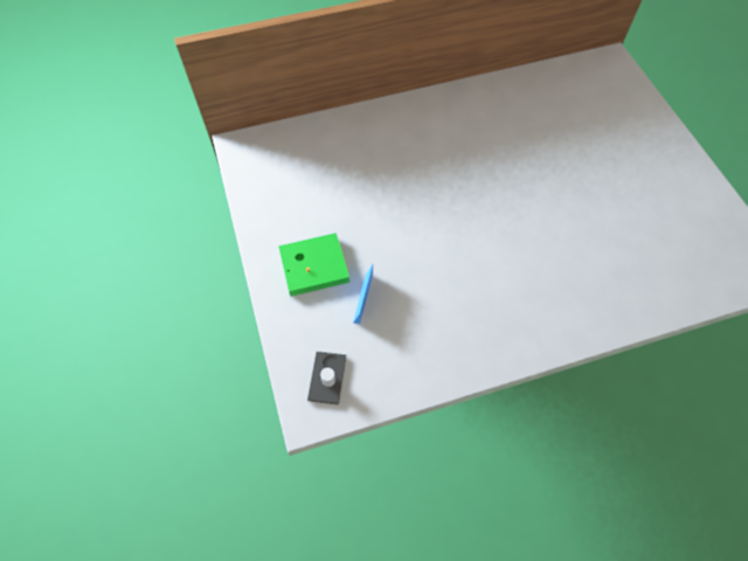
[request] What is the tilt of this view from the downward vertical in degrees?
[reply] 29 degrees
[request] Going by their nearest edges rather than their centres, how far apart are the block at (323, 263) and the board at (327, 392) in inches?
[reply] 5.0 inches
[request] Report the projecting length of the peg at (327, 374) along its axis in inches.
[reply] 1.3 inches
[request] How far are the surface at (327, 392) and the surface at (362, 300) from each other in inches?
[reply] 7.0 inches
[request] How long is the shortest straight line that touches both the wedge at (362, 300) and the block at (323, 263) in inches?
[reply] 1.0 inches
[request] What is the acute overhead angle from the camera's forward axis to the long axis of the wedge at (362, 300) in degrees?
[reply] 13 degrees
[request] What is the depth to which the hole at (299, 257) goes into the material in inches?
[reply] 0.6 inches
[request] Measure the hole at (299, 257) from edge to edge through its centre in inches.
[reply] 0.8 inches
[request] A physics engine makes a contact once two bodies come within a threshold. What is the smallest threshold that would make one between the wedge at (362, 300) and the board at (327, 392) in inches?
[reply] 2.7 inches
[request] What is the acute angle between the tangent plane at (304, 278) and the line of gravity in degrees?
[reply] 90 degrees
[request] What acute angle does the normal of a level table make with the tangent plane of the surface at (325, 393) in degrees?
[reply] 90 degrees
